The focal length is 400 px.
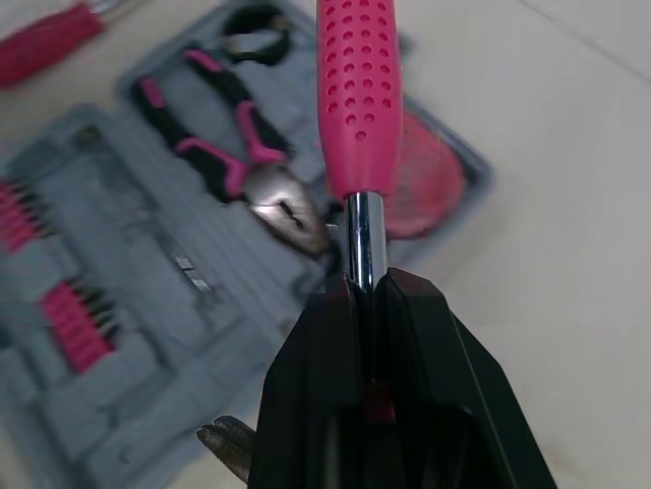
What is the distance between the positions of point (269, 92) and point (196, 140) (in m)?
0.051

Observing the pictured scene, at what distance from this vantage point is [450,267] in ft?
0.641

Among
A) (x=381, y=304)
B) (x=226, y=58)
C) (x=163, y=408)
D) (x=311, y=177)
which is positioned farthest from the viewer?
(x=226, y=58)

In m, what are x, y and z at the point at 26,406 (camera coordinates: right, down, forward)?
(-0.138, 0.073, 0.183)

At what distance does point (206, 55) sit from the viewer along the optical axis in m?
0.241

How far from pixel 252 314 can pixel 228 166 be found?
3.09 inches

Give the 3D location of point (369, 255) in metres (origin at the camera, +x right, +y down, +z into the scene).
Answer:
(0.010, 0.002, 0.096)

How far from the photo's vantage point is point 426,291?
79 mm

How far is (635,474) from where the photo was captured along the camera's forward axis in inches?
6.33

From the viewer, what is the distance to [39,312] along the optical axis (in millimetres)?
196

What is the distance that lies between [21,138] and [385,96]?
254 mm

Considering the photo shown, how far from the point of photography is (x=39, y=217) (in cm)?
21.5

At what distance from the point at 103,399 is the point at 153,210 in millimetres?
94

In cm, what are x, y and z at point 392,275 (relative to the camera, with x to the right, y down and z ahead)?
(1.5, 0.6, 9.5)

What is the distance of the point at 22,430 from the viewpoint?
0.181 meters

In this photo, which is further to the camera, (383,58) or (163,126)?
(163,126)

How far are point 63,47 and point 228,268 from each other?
0.686ft

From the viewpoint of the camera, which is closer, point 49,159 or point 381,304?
point 381,304

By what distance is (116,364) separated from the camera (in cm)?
18.5

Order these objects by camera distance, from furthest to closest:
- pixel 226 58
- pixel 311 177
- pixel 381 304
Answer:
pixel 226 58
pixel 311 177
pixel 381 304

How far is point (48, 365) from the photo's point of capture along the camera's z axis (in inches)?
7.40

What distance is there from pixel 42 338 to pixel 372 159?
0.187 metres
